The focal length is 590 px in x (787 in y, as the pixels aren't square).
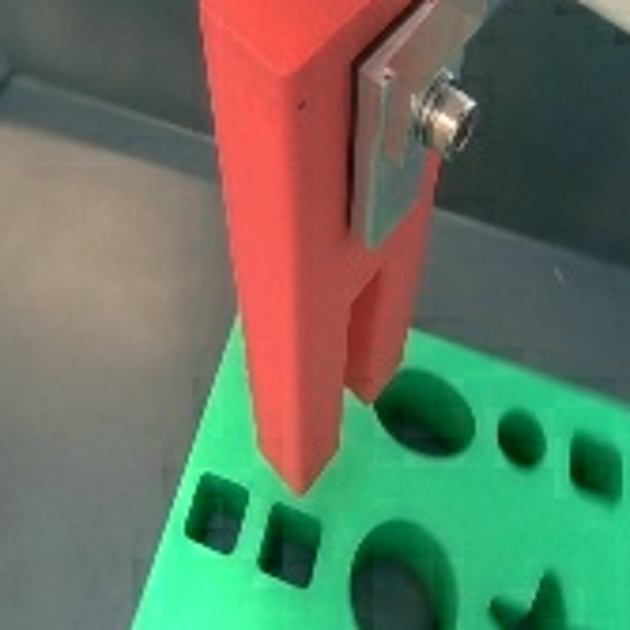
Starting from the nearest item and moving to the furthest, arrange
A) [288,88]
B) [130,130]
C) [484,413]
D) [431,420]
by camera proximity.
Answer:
[288,88] → [484,413] → [431,420] → [130,130]

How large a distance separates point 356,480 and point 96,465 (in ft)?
0.529

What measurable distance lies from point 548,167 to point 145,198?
292 mm

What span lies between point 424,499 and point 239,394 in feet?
0.350

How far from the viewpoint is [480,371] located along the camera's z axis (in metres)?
0.336

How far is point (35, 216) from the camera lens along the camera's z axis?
43.0 centimetres

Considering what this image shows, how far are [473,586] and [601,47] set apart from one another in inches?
9.61

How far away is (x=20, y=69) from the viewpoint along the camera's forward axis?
0.486 meters

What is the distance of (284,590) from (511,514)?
118 mm

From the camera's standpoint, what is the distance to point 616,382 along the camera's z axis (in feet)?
1.293

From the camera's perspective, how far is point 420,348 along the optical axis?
34.2 centimetres

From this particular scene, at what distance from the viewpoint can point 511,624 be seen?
29.4cm

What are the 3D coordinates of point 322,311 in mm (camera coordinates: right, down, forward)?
(2, -1, 158)

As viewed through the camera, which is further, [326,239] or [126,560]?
[126,560]

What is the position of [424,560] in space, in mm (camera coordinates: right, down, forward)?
(58, 98, 317)

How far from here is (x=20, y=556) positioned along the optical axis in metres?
0.332

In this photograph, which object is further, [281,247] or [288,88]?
[281,247]

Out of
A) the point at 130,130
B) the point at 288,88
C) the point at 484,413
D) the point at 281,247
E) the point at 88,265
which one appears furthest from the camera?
the point at 130,130

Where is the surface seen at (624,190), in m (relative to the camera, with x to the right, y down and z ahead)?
(0.208, -0.063, 0.395)

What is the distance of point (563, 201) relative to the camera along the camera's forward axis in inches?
16.31

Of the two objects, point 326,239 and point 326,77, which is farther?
point 326,239

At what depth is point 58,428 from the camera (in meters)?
0.364

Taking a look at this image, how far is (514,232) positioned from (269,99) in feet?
1.208
